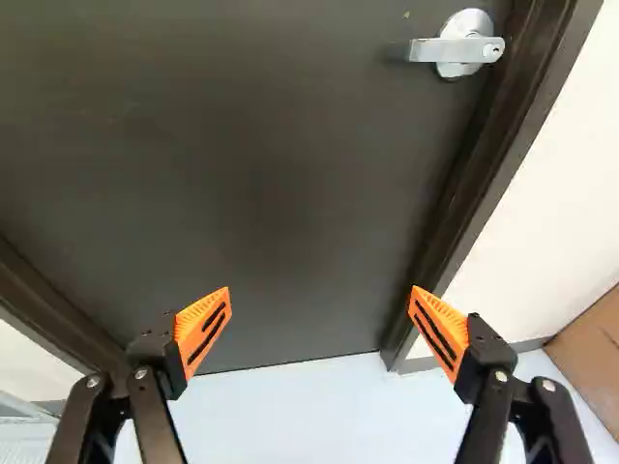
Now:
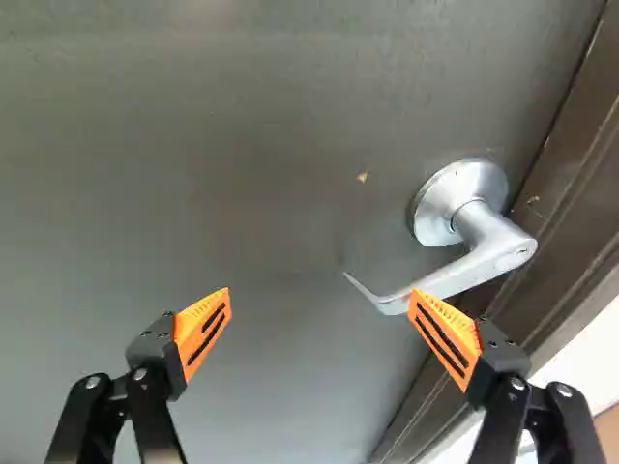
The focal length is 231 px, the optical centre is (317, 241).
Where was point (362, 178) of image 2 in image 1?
[406, 15]
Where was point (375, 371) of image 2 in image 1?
[398, 215]
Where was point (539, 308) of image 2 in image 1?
[513, 113]
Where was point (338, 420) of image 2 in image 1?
[365, 273]
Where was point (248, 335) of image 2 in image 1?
[319, 154]
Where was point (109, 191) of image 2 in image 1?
[270, 10]
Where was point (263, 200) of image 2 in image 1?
[349, 26]
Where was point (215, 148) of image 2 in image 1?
out of view
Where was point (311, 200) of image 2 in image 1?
[377, 29]
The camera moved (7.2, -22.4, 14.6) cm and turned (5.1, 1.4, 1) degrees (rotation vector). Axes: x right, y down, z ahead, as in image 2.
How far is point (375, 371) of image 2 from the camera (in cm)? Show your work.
Match in image 1: (398, 215)
Lens distortion: small
Corrected for the turn = (398, 215) rotated by (-5.1, -1.4, -1) degrees = (391, 234)
Disparity in y = 234 - 371 = -137 px
Pixels from centre = 234 - 241 = -7 px
Depth = (focal length * move down - pixels from centre * move ahead) / disparity = (231 * (-22.4) - (-7) * 14.6) / (-137) = (-5174.4 - (-102.2)) / (-137) = -5072.2 / (-137) = 37.0 cm
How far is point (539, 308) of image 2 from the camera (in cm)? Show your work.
Match in image 1: (513, 113)
Lens distortion: small
Corrected for the turn = (513, 113) rotated by (-5.1, -1.4, -1) degrees = (493, 138)
Disparity in y = 138 - 308 = -170 px
Pixels from centre = 138 - 241 = -103 px
Depth = (focal length * move down - pixels from centre * move ahead) / disparity = (231 * (-22.4) - (-103) * 14.6) / (-170) = (-5174.4 - (-1503.8)) / (-170) = -3670.6 / (-170) = 21.6 cm
